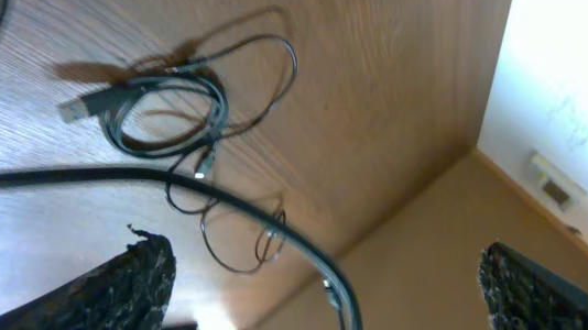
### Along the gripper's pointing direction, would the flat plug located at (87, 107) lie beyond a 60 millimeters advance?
Yes.

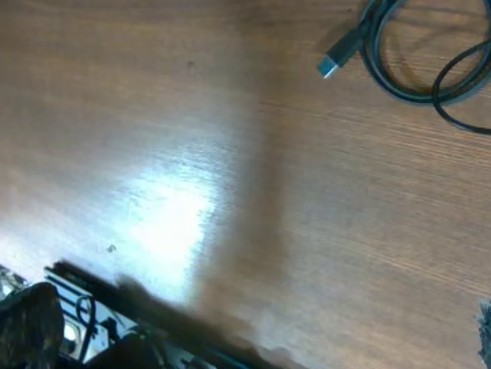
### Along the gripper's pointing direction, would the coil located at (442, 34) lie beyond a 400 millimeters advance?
No.

